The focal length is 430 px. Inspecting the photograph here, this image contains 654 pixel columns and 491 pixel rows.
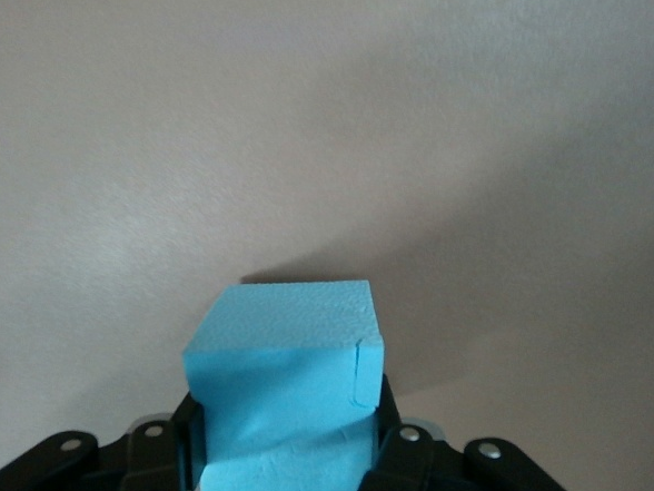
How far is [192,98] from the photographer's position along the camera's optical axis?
172 millimetres

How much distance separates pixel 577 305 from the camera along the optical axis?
7.22 inches

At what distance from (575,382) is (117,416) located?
8.40 inches

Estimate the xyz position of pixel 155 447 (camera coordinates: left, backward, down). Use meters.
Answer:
(0.043, -0.107, 0.051)

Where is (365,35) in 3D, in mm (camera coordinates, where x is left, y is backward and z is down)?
(-15, -164, -80)

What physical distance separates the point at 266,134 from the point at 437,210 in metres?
0.076

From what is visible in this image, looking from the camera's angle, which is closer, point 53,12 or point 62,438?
point 62,438

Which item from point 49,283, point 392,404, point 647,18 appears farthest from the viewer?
point 49,283

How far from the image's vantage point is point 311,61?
0.167 m

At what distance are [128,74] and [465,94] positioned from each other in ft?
0.439

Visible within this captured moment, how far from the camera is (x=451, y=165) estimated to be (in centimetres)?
17.3

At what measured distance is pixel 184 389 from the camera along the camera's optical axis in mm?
201

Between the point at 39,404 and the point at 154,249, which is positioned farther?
the point at 39,404

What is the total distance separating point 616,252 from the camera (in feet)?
0.583

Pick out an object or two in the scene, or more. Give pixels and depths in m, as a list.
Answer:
- light blue block [284, 346]: 0.125 m

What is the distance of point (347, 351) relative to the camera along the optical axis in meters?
0.124

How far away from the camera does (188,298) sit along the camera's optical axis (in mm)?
191

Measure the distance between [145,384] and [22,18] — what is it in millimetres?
163
